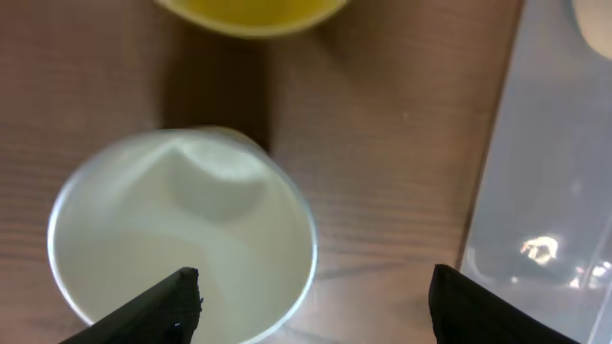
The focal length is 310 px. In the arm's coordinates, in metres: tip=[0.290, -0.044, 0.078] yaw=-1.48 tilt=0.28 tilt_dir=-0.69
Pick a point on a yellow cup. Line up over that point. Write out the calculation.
Yellow cup: at (243, 18)
Where the gripper would land: (276, 191)
Error right in the picture ≈ -0.016 m
Error up in the picture ≈ 0.092 m
Picture right, in the arm's axes = (cos(yaw), sin(yaw)) = (cos(-1.48), sin(-1.48)) = (0.091, -0.996)
Picture up, in the arm's axes = (-sin(yaw), cos(yaw)) = (0.996, 0.091)
Move = error right × picture right + error up × picture up = -0.016 × (0.091, -0.996) + 0.092 × (0.996, 0.091) = (0.090, 0.024) m
New position = tip + move = (0.290, -0.044) + (0.090, 0.024) = (0.380, -0.020) m
Distance to move = √(0.090² + 0.024²) = 0.093 m
Lined up already (within 0.02 m)? 0.093 ≥ 0.02, so no
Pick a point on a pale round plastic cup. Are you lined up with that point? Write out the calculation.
Pale round plastic cup: at (182, 200)
Where the gripper would land: (276, 191)
Error right in the picture ≈ -0.050 m
Error up in the picture ≈ 0.002 m
Picture right, in the arm's axes = (cos(yaw), sin(yaw)) = (cos(-1.48), sin(-1.48)) = (0.091, -0.996)
Picture up, in the arm's axes = (-sin(yaw), cos(yaw)) = (0.996, 0.091)
Move = error right × picture right + error up × picture up = -0.050 × (0.091, -0.996) + 0.002 × (0.996, 0.091) = (-0.003, 0.050) m
New position = tip + move = (0.290, -0.044) + (-0.003, 0.050) = (0.287, 0.006) m
Distance to move = √((-0.003)² + 0.050²) = 0.050 m
Lined up (within 0.02 m)? 0.050 ≥ 0.02, so no
